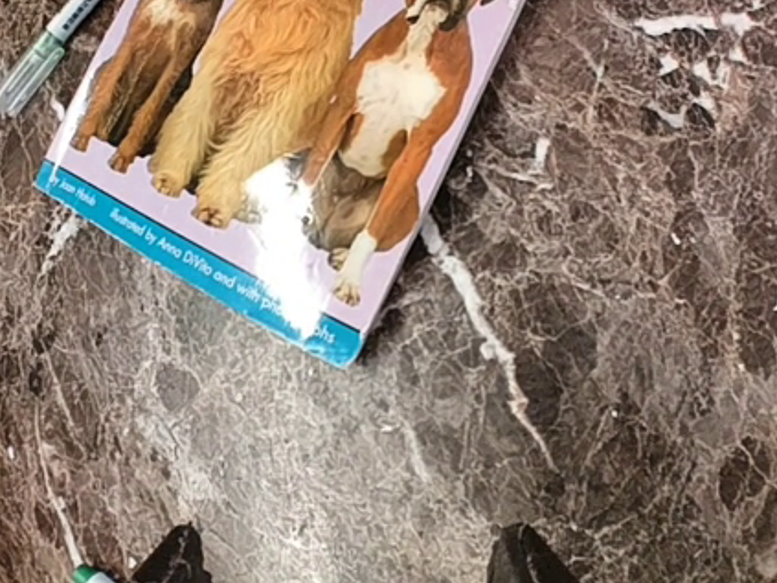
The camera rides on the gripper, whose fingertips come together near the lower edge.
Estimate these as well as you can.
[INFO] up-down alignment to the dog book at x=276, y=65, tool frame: 2 inches up
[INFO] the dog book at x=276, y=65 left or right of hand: left
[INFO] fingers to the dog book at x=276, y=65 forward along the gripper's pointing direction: 6 inches
